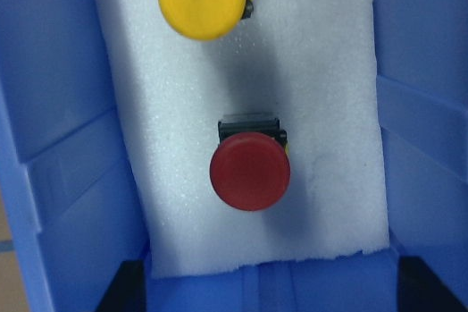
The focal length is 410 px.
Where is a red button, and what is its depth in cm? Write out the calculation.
Pixel: (249, 169)
Edges: (210, 171), (289, 171)
Size in pixels = 289 − 210 = 79 px
True size ≈ 3.7 cm
Distance from the camera = focal length × true size ÷ size in pixels = 410 × 3.7 ÷ 79 = 19.2 cm
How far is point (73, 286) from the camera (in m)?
0.198
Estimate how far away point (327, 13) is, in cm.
25.3
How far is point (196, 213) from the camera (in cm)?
28.1
